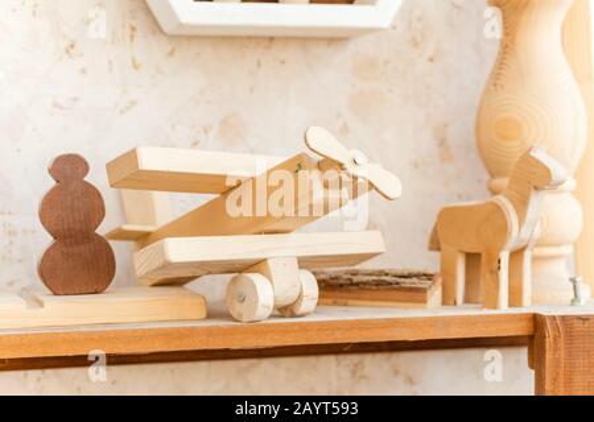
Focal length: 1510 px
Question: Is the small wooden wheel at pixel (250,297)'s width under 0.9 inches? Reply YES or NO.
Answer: NO.

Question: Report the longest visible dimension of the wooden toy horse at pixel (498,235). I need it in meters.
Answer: 0.131 meters end to end.

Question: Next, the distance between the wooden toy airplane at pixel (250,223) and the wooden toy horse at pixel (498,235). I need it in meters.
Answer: Roughly 0.192 meters.

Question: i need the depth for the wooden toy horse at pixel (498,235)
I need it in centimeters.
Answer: Maybe 112.5 centimeters.

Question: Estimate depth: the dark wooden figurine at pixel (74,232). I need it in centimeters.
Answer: Around 109.8 centimeters.

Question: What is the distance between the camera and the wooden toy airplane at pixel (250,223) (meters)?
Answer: Roughly 1.067 meters from the viewpoint.

